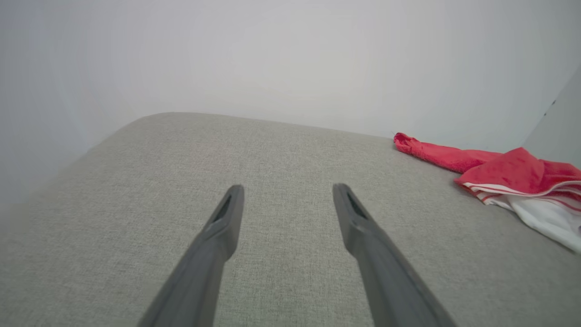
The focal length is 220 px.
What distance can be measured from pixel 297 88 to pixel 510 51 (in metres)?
0.529

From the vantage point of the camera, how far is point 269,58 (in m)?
0.532

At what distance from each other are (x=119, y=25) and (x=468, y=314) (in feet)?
2.492

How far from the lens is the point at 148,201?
24.6 centimetres

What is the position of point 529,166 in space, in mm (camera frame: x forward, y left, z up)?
(287, -326, -14)

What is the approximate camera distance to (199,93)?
0.578 metres

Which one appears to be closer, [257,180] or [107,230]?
[107,230]

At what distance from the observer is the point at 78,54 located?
1.708 feet

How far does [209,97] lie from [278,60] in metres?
0.203

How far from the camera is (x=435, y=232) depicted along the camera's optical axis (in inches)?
9.54

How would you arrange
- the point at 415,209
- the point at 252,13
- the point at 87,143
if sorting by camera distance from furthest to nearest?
the point at 87,143 > the point at 252,13 > the point at 415,209

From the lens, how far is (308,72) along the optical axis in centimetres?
54.9

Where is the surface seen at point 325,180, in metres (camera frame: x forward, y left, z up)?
(0.299, -0.048, -0.032)

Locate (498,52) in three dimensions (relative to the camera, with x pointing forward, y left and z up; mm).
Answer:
(515, -508, 252)

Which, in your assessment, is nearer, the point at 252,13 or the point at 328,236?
the point at 328,236

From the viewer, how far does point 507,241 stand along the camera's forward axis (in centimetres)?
24.3

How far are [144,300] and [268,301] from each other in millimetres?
96

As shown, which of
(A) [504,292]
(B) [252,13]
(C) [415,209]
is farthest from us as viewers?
(B) [252,13]

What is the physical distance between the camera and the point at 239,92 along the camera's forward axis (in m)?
0.577

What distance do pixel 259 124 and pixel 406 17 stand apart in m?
0.403

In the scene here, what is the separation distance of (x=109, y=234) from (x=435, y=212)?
0.356 meters

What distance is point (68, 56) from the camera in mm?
522

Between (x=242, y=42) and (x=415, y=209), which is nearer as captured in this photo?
(x=415, y=209)
